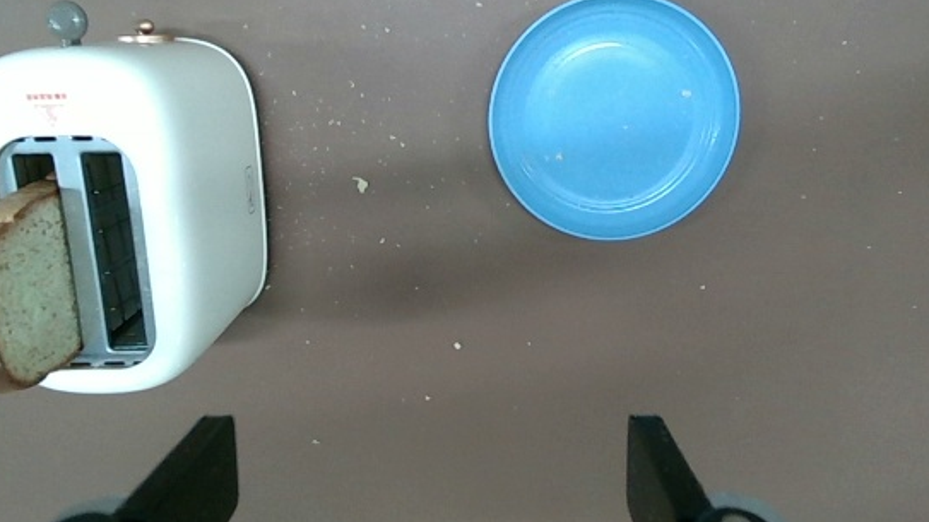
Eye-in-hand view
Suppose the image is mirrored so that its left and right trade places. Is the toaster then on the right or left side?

right

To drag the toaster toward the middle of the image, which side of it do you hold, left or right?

right

